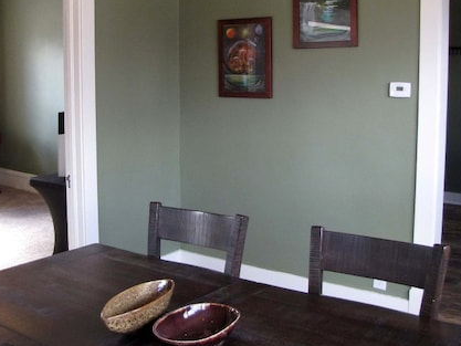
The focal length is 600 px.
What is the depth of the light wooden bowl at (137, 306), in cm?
171.1
